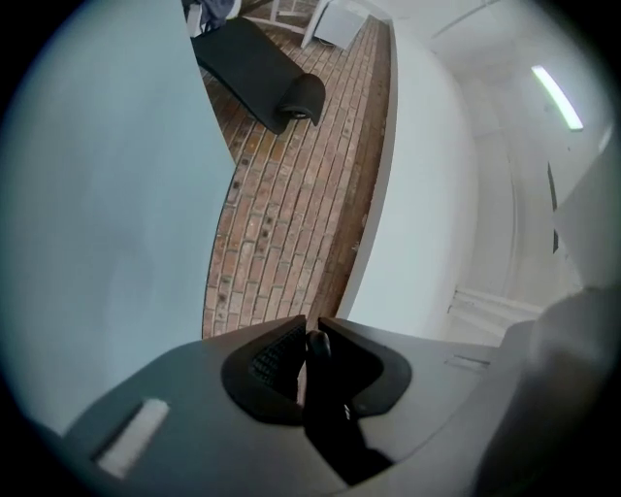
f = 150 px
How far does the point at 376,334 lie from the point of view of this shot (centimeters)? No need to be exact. 8 centimeters
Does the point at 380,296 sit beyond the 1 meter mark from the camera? no
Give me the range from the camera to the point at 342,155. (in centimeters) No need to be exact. 69 centimeters
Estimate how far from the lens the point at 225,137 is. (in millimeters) 506 millimeters
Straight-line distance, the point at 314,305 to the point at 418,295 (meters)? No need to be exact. 0.72 meters
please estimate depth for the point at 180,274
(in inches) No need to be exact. 13 inches
